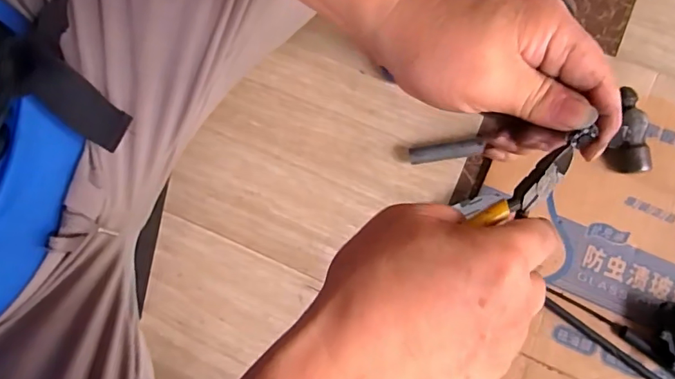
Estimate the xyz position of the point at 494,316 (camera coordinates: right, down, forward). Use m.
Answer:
(0.064, 0.052, 0.195)

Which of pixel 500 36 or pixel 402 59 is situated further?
pixel 402 59

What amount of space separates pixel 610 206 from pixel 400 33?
22.13 inches

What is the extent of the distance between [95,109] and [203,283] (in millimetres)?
440

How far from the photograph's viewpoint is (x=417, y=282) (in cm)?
19.6

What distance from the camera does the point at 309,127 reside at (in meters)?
0.773

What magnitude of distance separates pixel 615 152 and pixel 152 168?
588mm

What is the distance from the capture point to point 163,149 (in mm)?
429

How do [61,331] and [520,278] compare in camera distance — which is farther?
[61,331]

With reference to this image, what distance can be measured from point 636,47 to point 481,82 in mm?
678

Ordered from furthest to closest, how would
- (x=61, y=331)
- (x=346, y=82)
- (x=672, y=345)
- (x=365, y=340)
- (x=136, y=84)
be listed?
(x=346, y=82)
(x=672, y=345)
(x=136, y=84)
(x=61, y=331)
(x=365, y=340)

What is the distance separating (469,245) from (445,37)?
10.0 centimetres

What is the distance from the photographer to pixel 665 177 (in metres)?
0.658

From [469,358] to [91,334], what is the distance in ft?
0.933

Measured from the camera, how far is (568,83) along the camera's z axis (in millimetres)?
230

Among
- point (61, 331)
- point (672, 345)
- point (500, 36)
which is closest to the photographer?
point (500, 36)

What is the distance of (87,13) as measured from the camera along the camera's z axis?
383mm

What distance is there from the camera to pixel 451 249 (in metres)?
0.200

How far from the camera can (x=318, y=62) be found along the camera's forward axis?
0.795m

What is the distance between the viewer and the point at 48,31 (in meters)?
0.350

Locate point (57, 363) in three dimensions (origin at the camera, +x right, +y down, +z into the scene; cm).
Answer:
(-18.6, 11.7, 34.5)

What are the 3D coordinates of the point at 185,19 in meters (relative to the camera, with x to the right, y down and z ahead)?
(-0.113, -0.129, 0.376)

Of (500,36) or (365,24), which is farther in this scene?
(365,24)
